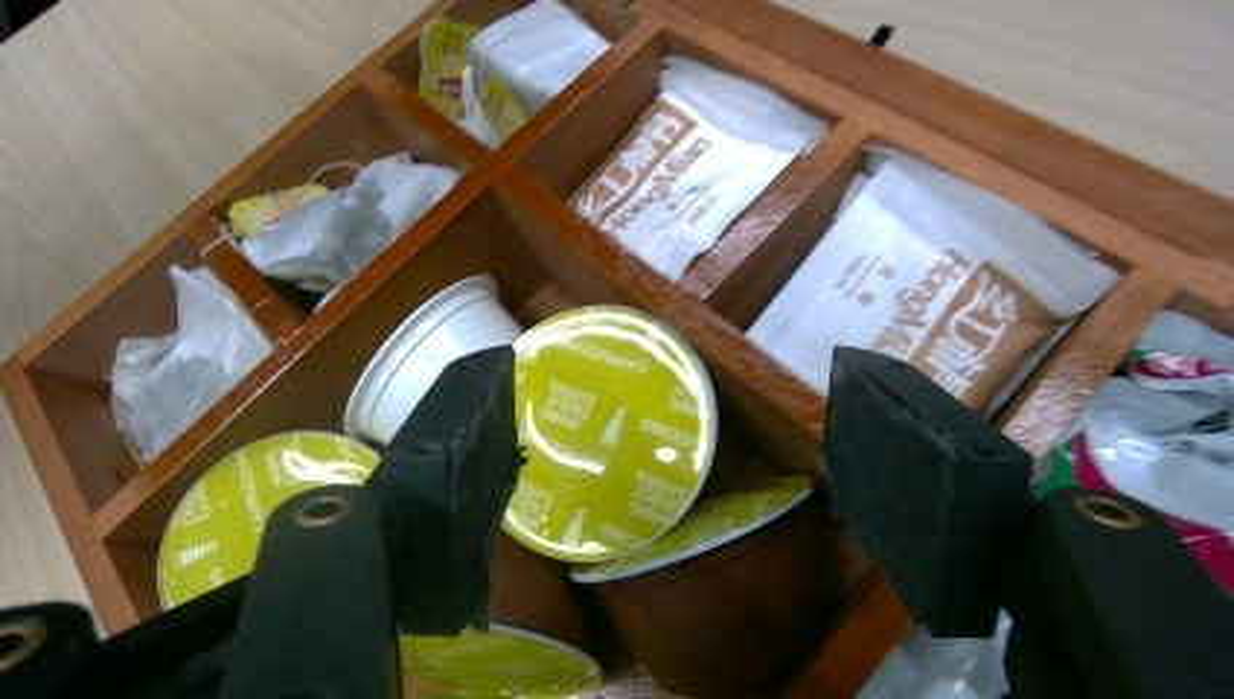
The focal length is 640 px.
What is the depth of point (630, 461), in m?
0.125
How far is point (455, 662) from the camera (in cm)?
10.8
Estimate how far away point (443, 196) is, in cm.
15.6
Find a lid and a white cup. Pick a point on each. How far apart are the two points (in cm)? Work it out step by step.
Lid: at (615, 400), depth ≈ 13.0 cm
White cup: at (461, 324), depth ≈ 14.6 cm
Difference in the image plane ≈ 3.9 cm
Depth difference = 14.6 - 13.0 = 1.6 cm
Total distance = sqrt(difference in the image plane^2 + depth difference^2) = sqrt(3.9^2 + 1.6^2) = 4.2 cm
